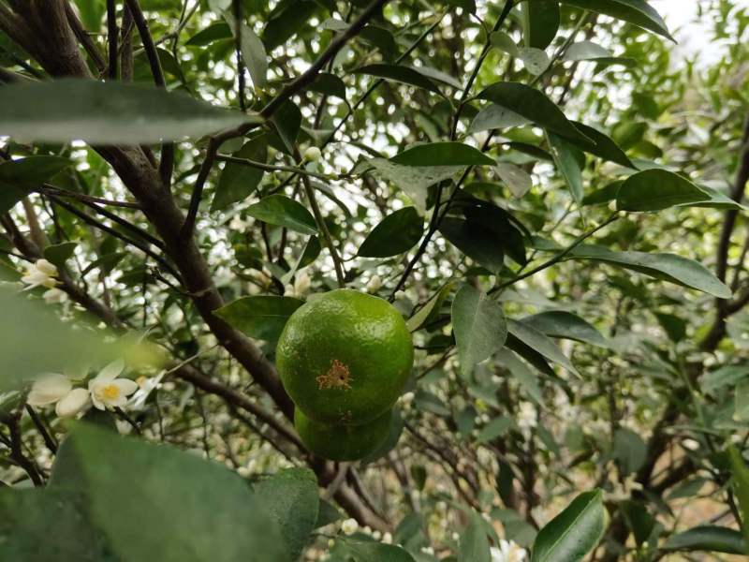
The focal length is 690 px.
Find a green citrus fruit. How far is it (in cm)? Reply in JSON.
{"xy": [345, 357], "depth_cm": 27.8}
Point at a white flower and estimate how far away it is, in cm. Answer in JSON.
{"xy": [110, 387], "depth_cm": 30.4}
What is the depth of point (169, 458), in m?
0.159
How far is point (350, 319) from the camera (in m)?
0.281
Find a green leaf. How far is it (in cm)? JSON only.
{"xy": [658, 267], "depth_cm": 30.0}
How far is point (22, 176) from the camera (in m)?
0.256
